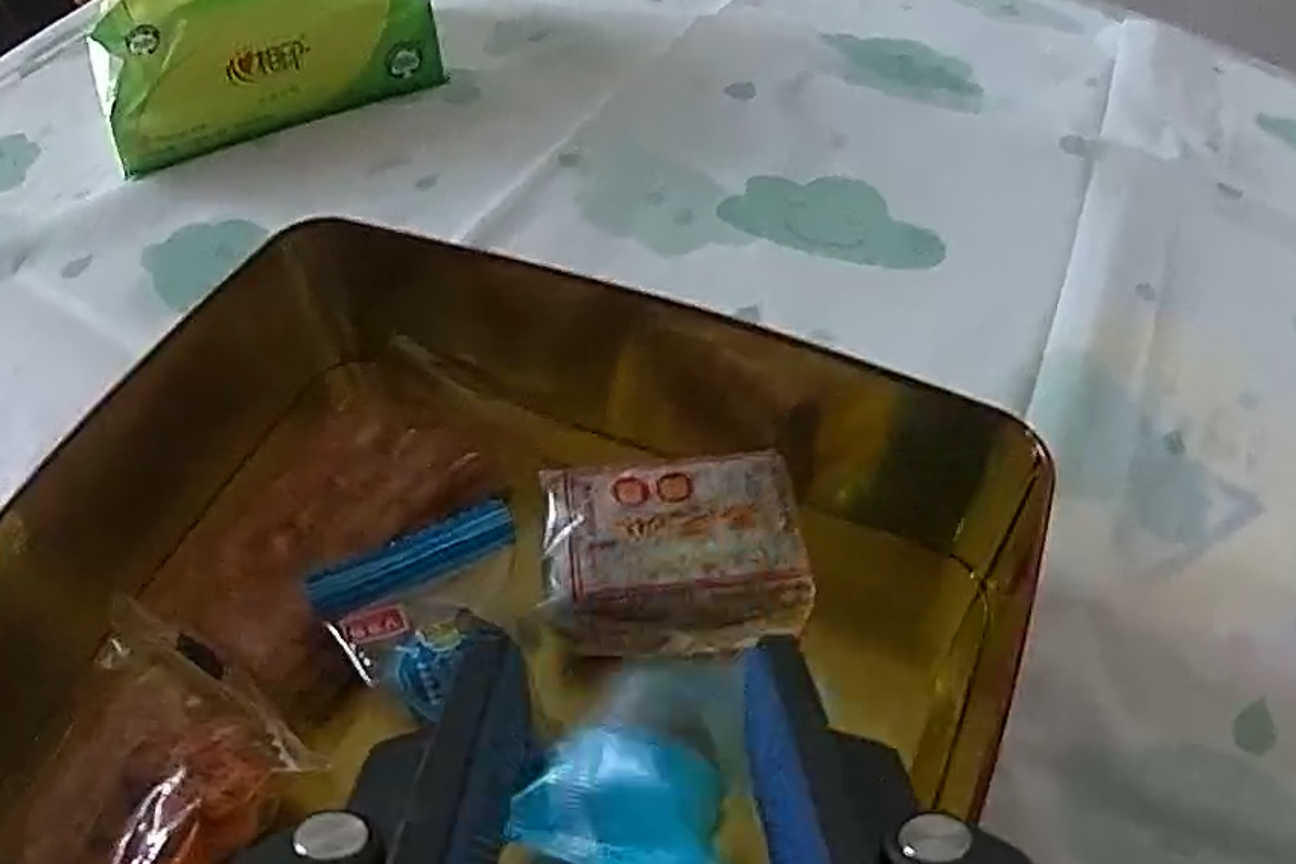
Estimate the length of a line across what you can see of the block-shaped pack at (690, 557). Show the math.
True span ≈ 5.0 cm
Edges: (542, 569), (807, 549)
Apparent span = sqrt((807 - 542)^2 + (569 - 549)^2) = 266 px
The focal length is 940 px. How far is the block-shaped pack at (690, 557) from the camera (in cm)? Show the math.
Distance from the camera = focal length * true span / apparent span = 940 * 5.0 / 266 = 17.7 cm
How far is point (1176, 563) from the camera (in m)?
0.19
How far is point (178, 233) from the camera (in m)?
0.29
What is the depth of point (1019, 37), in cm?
37.6
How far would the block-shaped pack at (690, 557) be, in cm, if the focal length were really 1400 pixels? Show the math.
Distance from the camera = focal length * true span / apparent span = 1400 * 5.0 / 266 = 26.3 cm
